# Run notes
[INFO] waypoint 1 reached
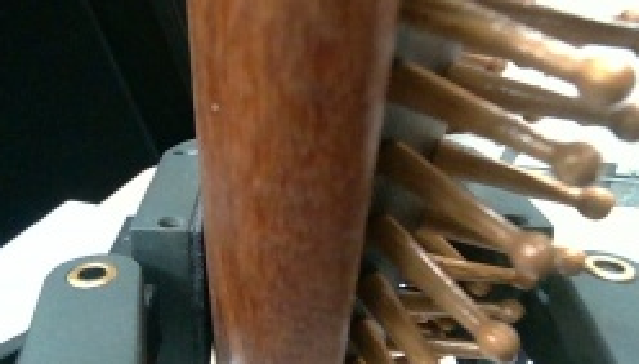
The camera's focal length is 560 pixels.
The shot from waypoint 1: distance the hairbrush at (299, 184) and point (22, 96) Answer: ~123.2cm
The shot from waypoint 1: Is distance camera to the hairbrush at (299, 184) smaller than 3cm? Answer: No
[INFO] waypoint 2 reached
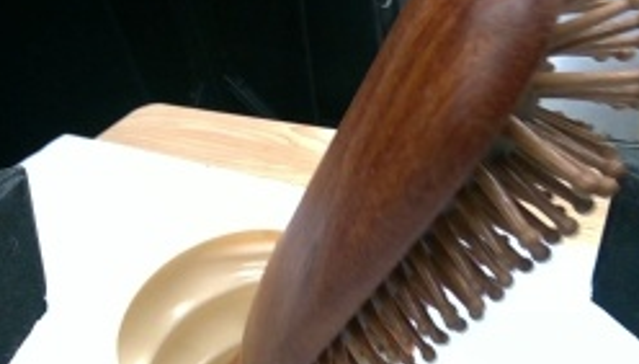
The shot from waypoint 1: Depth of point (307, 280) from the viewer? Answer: ~6.0cm
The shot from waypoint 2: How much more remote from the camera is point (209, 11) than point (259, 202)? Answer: ~93.2cm
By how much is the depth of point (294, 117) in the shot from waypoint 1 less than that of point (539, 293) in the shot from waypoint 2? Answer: 24.0cm
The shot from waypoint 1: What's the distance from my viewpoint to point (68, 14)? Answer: ~116.2cm
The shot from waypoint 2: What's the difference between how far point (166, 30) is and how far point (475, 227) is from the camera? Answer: ~122.3cm
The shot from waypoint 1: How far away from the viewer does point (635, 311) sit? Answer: ~7.1cm
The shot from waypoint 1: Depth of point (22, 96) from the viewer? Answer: ~111.0cm
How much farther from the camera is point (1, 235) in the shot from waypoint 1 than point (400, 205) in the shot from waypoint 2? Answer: 103.6cm
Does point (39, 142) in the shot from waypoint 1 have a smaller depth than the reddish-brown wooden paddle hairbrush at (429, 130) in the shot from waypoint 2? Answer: No
